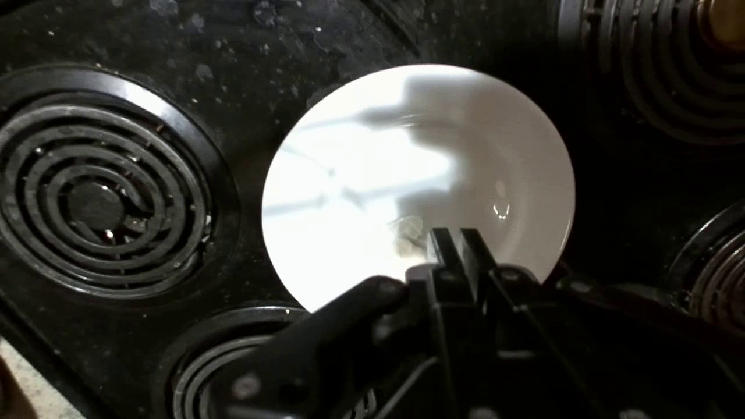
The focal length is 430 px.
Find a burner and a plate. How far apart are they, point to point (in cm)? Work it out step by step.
Burner: at (107, 207), depth ~ 29.7 cm
Plate: at (425, 150), depth ~ 29.7 cm
Gap across the image ~ 22.5 cm
Depth gap = 29.7 - 29.7 = 0.0 cm
Straight-line distance = sqrt(gap across the image**2 + depth gap**2) = sqrt(22.5**2 + 0.0**2) = 22.5 cm
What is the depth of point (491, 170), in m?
0.306
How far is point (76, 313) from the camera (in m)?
0.347
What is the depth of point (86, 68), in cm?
26.5
